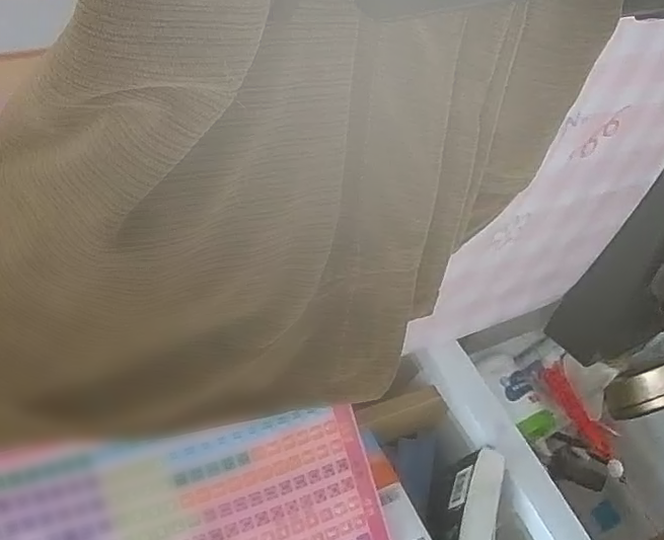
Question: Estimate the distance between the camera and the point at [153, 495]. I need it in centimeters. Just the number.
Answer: 49.7

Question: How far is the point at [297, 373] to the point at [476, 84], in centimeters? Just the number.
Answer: 8.6

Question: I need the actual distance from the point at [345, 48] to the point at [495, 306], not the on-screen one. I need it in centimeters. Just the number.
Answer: 58.1

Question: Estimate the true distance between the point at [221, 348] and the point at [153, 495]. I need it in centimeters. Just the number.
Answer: 36.7

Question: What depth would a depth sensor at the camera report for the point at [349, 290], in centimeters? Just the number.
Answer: 18.9

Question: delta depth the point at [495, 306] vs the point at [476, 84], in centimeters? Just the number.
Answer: 53.4

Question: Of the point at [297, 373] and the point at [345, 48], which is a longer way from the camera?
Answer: point at [297, 373]

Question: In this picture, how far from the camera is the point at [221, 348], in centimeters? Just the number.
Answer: 17.1

